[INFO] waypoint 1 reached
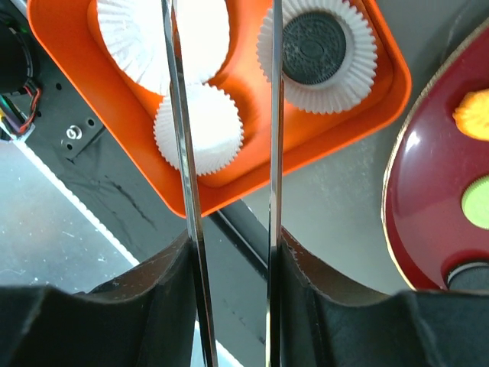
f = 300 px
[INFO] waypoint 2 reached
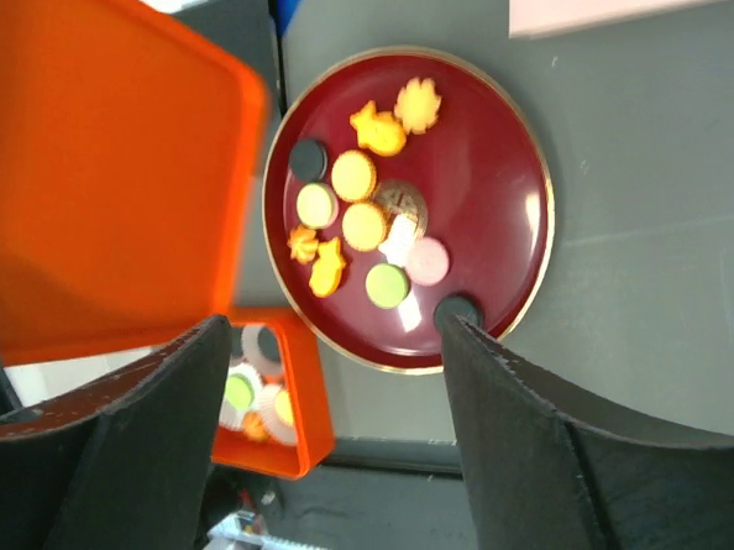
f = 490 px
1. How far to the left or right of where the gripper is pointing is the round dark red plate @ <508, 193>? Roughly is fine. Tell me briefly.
142 millimeters to the right, roughly.
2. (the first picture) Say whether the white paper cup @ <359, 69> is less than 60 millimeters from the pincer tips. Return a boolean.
false
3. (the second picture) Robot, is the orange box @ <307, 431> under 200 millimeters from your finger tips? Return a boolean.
false
